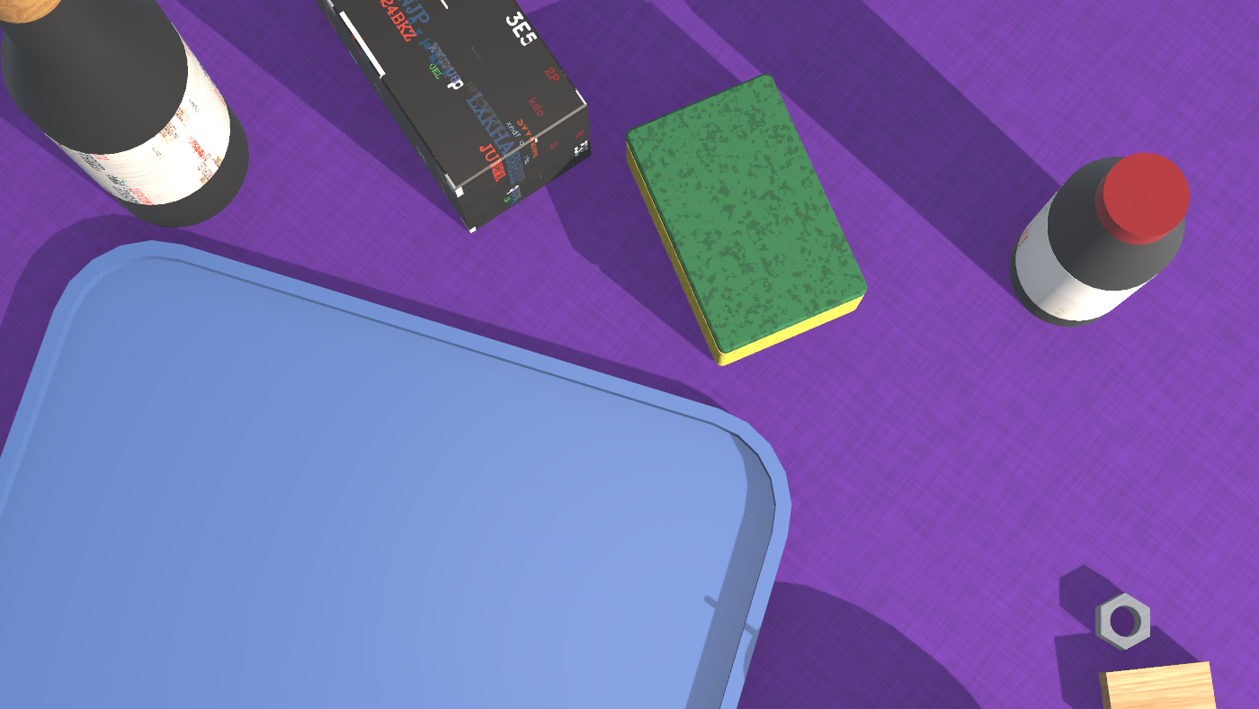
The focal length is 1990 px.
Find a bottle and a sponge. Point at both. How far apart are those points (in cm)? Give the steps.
Bottle: pixel (1100, 238), depth ≈ 71.1 cm
Sponge: pixel (744, 219), depth ≈ 78.2 cm
Offset in the image plane ≈ 12.4 cm
Depth offset = 78.2 - 71.1 = 7.1 cm
Total distance = √(offset in the image plane² + depth offset²) = √(12.4² + 7.1²) = 14.3 cm
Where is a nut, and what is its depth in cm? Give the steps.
Location: (1138, 614)
Edge pixels: (1122, 593), (1122, 649)
Size in pixels = 649 - 593 = 56 px
Real size ≈ 2.2 cm
Distance = focal length · real size / size in pixels = 1990 · 2.2 / 56 = 78.2 cm
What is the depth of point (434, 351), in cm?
80.9
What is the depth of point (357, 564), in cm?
79.5
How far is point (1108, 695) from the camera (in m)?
0.779
